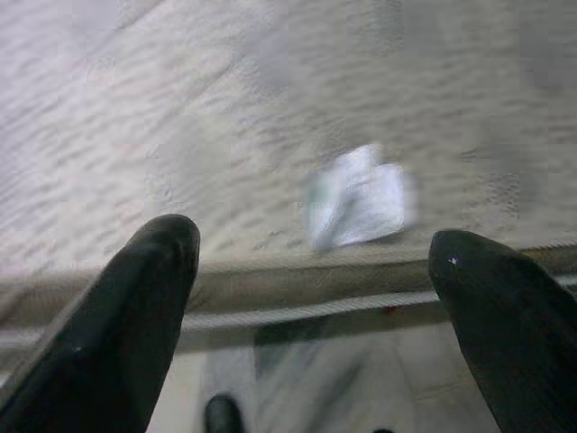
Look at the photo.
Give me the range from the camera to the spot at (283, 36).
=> Roughly 37.5 cm.
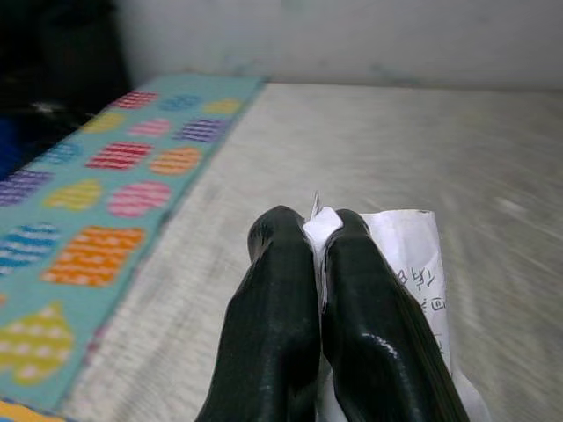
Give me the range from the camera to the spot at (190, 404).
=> Roughly 43.6 cm.
